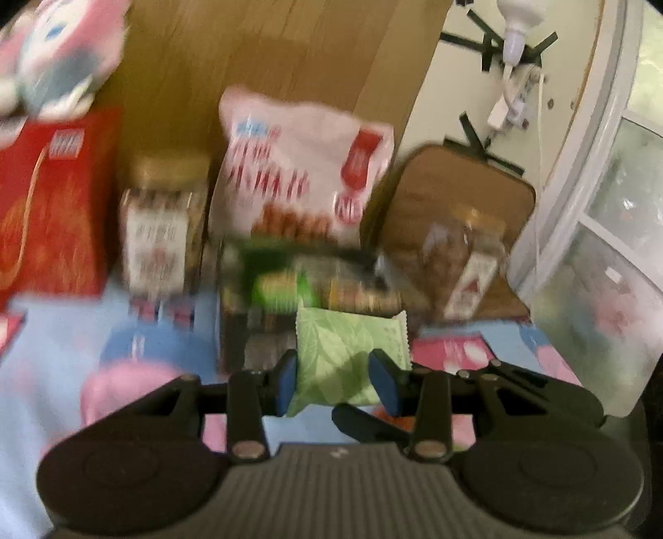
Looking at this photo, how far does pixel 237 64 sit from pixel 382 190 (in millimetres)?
278

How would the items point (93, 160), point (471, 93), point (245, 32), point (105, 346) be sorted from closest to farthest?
point (93, 160) → point (105, 346) → point (245, 32) → point (471, 93)

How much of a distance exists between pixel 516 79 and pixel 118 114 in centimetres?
55.3

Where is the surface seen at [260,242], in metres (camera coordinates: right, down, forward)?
(-0.081, -0.042, 0.305)

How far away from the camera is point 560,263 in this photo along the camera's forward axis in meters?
0.557

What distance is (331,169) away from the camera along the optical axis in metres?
0.359

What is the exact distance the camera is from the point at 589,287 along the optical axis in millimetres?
490

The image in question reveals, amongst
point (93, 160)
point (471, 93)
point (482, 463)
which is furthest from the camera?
point (471, 93)

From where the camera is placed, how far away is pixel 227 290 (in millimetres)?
225

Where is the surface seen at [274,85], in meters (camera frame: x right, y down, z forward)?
(-0.078, -0.242, 0.313)

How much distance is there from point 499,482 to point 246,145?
13.67 inches

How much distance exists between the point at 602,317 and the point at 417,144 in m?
0.508

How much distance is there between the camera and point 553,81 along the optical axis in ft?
1.338

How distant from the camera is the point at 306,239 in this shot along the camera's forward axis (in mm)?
353

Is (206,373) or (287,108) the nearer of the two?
(206,373)

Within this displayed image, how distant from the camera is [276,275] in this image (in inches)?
10.93

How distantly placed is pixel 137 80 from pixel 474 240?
465 mm

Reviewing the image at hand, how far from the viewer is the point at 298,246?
330 mm

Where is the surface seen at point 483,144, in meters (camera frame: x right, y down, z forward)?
(0.250, -0.243, 0.453)

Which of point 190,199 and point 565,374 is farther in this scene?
point 565,374

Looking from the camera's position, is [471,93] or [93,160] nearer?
[93,160]

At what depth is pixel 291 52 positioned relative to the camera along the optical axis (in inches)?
11.42

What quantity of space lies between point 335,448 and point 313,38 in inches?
15.93
